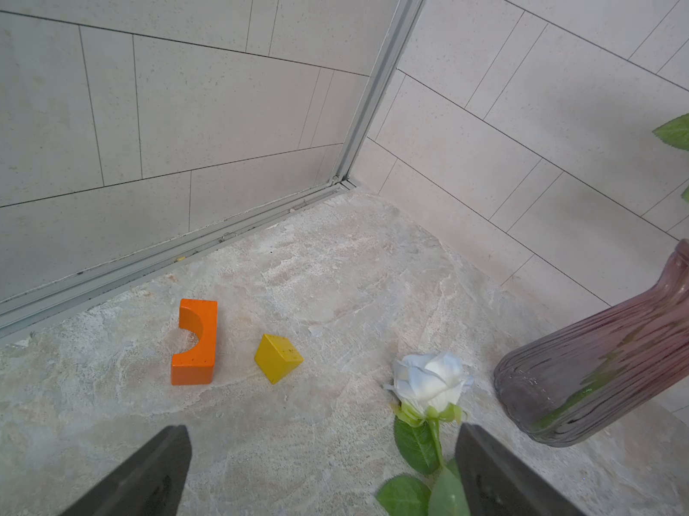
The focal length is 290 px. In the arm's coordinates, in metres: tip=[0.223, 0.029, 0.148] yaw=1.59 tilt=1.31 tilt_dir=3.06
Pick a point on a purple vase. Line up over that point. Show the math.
Purple vase: at (572, 380)
Spot straight below the gripper: (242, 515)
Offset right in the picture ≈ 0.297 m
Offset up in the picture ≈ 0.105 m
Picture right, in the arm's axes = (cos(yaw), sin(yaw)) = (cos(1.59), sin(1.59)) = (-0.019, 1.000)
Picture up, in the arm's axes = (-sin(yaw), cos(yaw)) = (-1.000, -0.019)
Move = offset right × picture right + offset up × picture up = 0.297 × (-0.019, 1.000) + 0.105 × (-1.000, -0.019) = (-0.111, 0.295) m
New position = tip + move = (0.223, 0.029) + (-0.111, 0.295) = (0.112, 0.324) m
Distance to move = √((-0.111)² + 0.295²) = 0.315 m
Lined up before the move (within 0.02 m)? 0.315 ≥ 0.02, so no
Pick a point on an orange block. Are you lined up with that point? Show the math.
Orange block: at (193, 364)
Spot straight below the gripper: (242, 515)
Offset right in the picture ≈ -0.057 m
Offset up in the picture ≈ 0.077 m
Picture right, in the arm's axes = (cos(yaw), sin(yaw)) = (cos(1.59), sin(1.59)) = (-0.019, 1.000)
Picture up, in the arm's axes = (-sin(yaw), cos(yaw)) = (-1.000, -0.019)
Move = offset right × picture right + offset up × picture up = -0.057 × (-0.019, 1.000) + 0.077 × (-1.000, -0.019) = (-0.076, -0.058) m
New position = tip + move = (0.223, 0.029) + (-0.076, -0.058) = (0.147, -0.029) m
Distance to move = √((-0.076)² + (-0.058)²) = 0.096 m
Lined up (within 0.02 m)? 0.096 ≥ 0.02, so no
